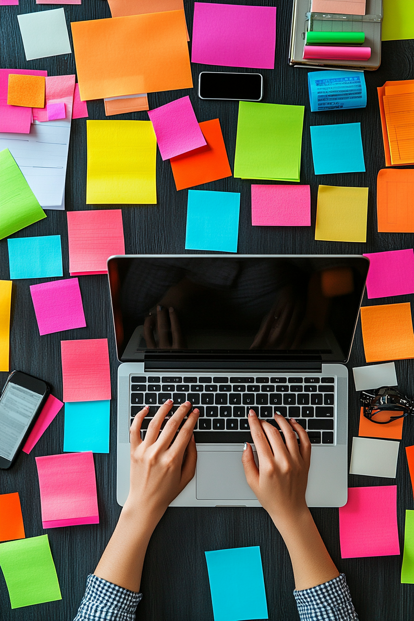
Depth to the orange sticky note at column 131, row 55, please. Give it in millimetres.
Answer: 819 mm
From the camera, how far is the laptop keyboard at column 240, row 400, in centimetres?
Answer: 80.8 cm
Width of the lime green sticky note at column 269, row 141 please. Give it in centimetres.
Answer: 8.9 cm
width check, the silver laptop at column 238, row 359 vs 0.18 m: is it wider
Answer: yes
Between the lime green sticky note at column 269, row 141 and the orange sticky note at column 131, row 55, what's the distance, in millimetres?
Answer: 218 mm
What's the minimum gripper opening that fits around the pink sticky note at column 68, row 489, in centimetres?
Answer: 7.5 cm
